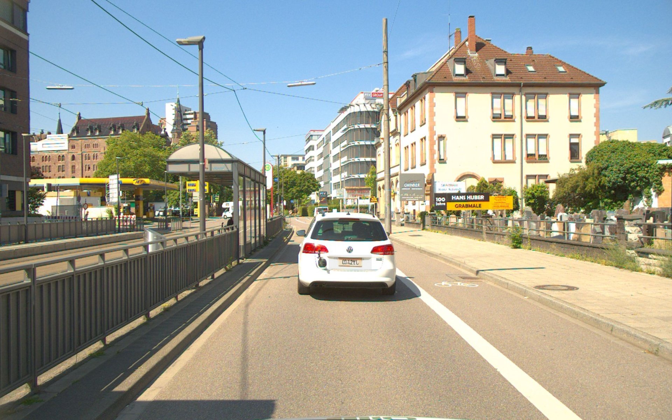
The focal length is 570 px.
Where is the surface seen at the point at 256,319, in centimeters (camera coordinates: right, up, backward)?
(-120, -151, -796)

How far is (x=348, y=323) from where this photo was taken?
7.69 m

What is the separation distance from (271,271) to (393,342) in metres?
7.92

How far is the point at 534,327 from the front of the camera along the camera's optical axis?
24.6ft

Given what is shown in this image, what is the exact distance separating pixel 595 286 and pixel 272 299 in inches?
231

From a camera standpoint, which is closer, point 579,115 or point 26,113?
point 26,113

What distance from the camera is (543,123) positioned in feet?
160

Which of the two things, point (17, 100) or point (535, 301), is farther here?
point (17, 100)

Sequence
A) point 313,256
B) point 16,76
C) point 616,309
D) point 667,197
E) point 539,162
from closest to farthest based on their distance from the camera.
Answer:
point 616,309, point 313,256, point 667,197, point 16,76, point 539,162

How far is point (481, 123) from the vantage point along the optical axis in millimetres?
48271

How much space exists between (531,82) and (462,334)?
4552cm

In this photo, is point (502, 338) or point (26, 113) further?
point (26, 113)

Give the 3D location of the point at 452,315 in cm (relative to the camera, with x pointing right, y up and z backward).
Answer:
(163, -152, -827)

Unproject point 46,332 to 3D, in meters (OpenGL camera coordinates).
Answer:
(-2.41, -0.98, -4.62)

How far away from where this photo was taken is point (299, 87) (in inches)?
1347

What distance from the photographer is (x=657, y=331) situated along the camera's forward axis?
6.73 meters

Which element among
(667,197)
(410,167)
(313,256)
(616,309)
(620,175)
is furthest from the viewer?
(410,167)

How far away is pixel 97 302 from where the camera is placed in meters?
5.69

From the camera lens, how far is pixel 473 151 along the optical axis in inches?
1875

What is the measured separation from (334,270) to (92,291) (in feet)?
13.5

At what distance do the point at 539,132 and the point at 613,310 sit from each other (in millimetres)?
43497

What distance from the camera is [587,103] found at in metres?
49.2

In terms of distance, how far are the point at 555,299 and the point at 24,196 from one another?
4451 centimetres
